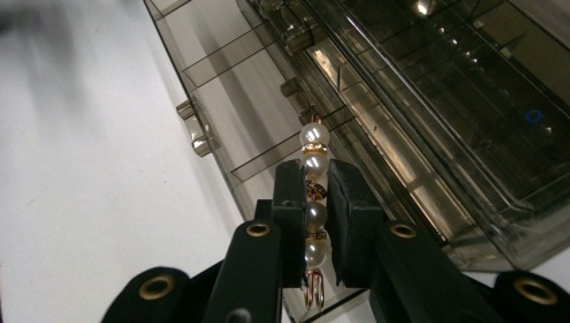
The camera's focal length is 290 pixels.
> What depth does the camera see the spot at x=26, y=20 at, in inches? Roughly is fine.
12
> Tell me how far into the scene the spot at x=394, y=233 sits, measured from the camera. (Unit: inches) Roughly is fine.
3
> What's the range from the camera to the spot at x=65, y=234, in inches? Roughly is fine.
8
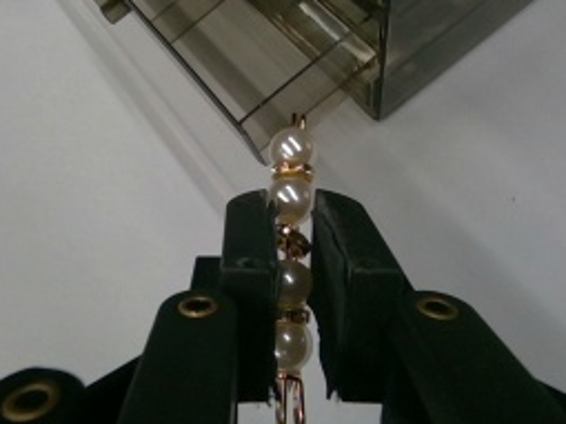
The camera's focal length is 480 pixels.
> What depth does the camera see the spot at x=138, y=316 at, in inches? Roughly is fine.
9
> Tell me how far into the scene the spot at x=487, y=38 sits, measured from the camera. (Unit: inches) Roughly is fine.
9
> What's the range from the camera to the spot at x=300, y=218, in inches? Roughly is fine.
4
